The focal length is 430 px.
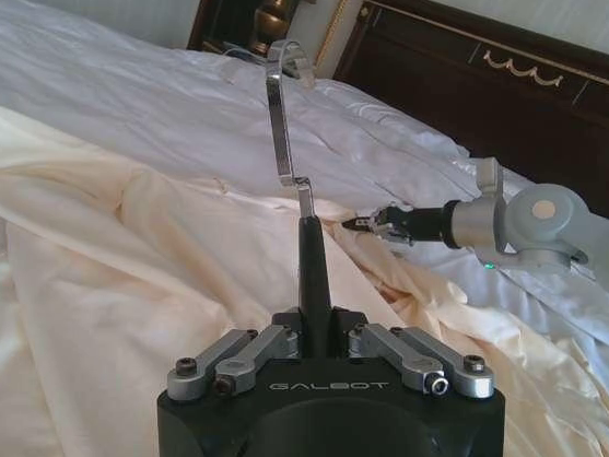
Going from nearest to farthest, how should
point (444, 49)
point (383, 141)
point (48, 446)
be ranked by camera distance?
point (48, 446) → point (383, 141) → point (444, 49)

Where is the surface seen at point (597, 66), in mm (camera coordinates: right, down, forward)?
(1108, -615, 1637)

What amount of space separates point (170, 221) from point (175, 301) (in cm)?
14.3

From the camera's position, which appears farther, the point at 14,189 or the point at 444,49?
the point at 444,49

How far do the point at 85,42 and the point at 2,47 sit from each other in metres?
0.38

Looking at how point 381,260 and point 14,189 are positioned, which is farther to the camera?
point 381,260

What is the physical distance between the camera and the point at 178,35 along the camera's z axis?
11.888ft

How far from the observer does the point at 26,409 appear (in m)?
0.24

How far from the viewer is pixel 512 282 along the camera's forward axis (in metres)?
0.81

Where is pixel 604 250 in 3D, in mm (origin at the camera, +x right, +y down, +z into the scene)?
(309, 23, 450)

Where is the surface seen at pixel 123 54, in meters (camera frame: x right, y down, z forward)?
(-0.520, -0.500, 1.207)

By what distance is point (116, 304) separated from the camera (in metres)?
0.32

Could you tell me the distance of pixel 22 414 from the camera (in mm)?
239

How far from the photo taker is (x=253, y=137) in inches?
37.88

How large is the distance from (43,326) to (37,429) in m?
0.07

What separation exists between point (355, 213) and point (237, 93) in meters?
0.78

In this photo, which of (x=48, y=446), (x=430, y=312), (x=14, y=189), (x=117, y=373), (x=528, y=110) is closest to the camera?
(x=48, y=446)

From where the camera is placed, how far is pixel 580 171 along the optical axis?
169.1 centimetres

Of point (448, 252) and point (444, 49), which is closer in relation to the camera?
point (448, 252)

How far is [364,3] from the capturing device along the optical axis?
2.33 metres

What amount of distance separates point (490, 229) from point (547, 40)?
1619mm

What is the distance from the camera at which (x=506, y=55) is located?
73.17 inches

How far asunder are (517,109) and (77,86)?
1719mm
